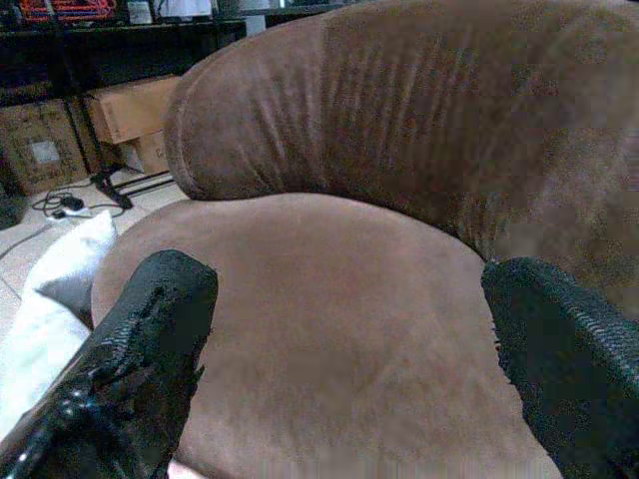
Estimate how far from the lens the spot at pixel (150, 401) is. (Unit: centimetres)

6.5 cm

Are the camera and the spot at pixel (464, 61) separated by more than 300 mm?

yes

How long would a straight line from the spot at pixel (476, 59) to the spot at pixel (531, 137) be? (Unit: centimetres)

18.9 cm

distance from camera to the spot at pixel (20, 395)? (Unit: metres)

0.429 m

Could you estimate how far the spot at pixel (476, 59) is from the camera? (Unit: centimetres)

61.2 cm

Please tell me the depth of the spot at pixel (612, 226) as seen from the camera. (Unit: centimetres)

34.3 cm

